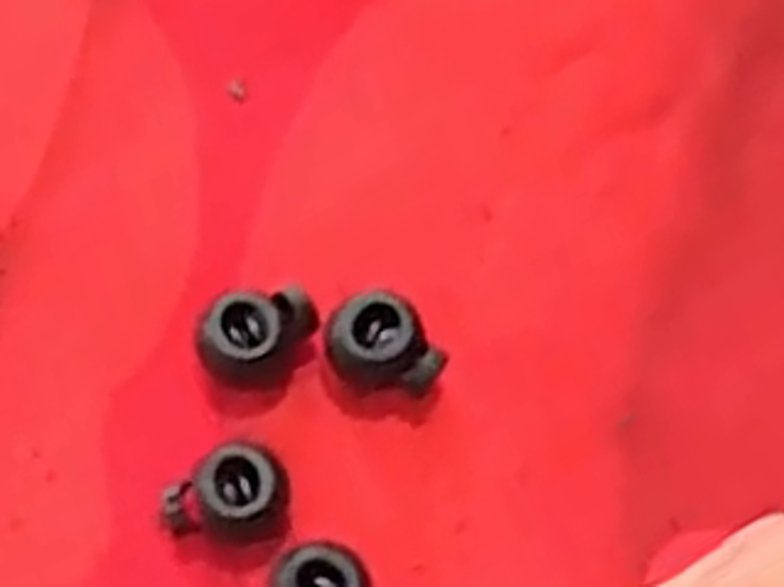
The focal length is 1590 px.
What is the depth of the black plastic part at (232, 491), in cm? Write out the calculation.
Opposite edges: (160, 495), (289, 494)
Actual size ≈ 2.0 cm
Size in pixels = √((289 - 160)² + (495 - 494)²) = 129 px
Depth = focal length × actual size / size in pixels = 1590 × 2.0 / 129 = 24.7 cm
